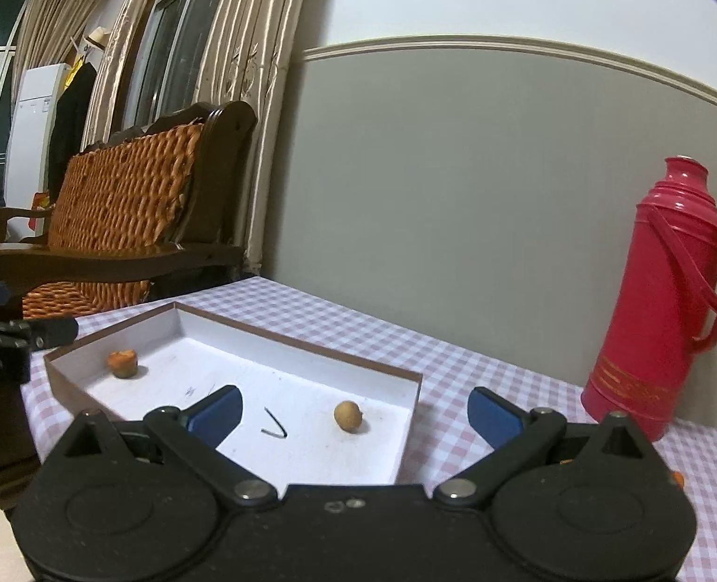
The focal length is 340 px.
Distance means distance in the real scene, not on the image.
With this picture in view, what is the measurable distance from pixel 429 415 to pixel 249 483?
32.6 cm

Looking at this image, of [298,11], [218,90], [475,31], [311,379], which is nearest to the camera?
[311,379]

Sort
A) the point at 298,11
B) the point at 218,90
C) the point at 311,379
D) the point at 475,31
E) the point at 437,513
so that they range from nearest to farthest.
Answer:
the point at 437,513, the point at 311,379, the point at 475,31, the point at 298,11, the point at 218,90

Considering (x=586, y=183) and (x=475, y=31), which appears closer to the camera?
(x=586, y=183)

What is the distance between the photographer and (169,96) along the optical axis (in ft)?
4.010

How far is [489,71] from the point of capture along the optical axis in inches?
19.39

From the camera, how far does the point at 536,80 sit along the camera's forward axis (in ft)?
1.485

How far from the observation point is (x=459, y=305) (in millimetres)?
590

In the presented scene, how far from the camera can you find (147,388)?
0.297 meters

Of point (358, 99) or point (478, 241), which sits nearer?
point (478, 241)

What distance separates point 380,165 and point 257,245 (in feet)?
1.099

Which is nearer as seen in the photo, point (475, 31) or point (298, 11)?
point (475, 31)

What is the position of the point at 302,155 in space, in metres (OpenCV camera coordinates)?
(-0.124, -0.302, 0.731)

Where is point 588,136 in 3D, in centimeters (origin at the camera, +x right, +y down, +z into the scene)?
(36.5, -25.1, 42.7)

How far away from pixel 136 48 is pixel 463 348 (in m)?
2.268

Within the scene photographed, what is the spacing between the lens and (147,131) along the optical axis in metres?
0.878

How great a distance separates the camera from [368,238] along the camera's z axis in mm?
672

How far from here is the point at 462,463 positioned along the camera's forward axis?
0.913 feet

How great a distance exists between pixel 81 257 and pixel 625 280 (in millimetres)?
795

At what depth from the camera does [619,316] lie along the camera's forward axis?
36.1 cm

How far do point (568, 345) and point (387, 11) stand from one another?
76.9 centimetres

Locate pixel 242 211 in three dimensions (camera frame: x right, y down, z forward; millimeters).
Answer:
(-269, -186, 765)

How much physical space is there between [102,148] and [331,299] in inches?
51.63
